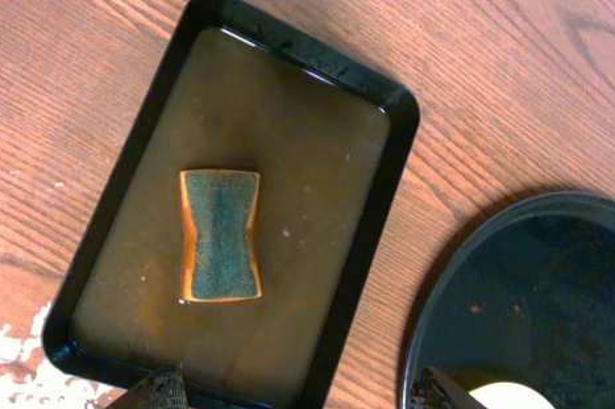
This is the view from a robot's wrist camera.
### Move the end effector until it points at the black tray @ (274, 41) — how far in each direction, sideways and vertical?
0.019 m to the left, then 0.063 m up

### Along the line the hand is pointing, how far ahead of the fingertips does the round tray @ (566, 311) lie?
approximately 0.262 m

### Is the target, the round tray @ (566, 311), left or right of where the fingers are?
right

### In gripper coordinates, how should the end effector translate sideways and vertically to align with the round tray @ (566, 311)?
0.255 m to the right, then 0.169 m down

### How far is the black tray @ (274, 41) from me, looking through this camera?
approximately 0.325 m

